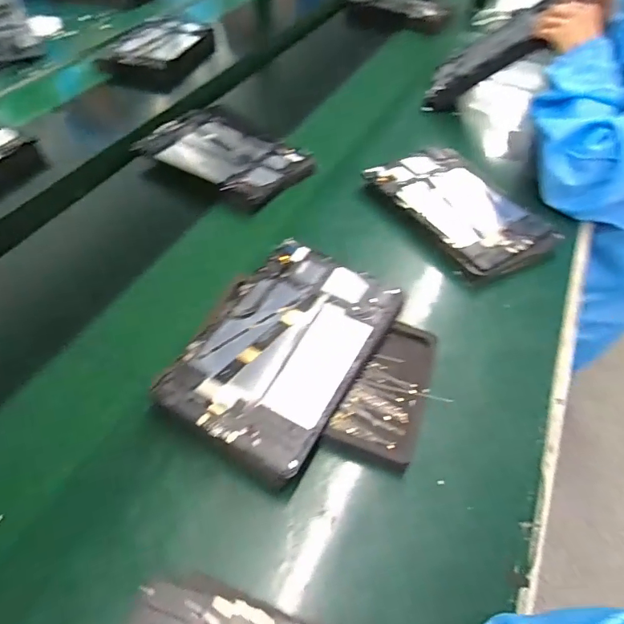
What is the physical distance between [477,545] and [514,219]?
0.43m

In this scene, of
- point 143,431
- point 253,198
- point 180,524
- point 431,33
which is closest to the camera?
point 180,524

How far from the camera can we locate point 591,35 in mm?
651

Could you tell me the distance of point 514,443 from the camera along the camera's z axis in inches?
17.34

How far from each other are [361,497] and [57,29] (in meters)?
1.20

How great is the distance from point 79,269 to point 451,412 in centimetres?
60.9

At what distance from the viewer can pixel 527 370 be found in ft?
1.65

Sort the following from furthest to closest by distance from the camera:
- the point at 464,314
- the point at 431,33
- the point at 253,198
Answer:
the point at 431,33
the point at 253,198
the point at 464,314

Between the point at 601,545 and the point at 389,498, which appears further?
the point at 601,545

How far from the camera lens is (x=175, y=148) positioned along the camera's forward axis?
69.0cm

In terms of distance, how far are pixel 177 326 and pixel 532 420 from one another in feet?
1.42

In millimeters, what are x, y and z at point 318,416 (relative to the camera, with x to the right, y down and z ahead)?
(5, 93, 395)

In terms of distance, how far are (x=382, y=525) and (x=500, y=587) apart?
102 mm

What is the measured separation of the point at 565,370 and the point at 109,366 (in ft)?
1.71

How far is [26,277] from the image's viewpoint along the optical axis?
2.212ft

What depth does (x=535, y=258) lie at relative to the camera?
1.921ft

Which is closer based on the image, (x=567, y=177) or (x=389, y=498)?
(x=389, y=498)

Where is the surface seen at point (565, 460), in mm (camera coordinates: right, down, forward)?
(679, 399, 1197)

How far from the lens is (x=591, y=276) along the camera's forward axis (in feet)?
2.81

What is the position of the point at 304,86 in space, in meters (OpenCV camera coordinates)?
(-0.024, -0.701, 1.385)

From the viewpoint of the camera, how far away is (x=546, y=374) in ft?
1.63

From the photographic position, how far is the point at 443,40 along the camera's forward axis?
1.10 m

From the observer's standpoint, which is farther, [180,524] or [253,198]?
[253,198]
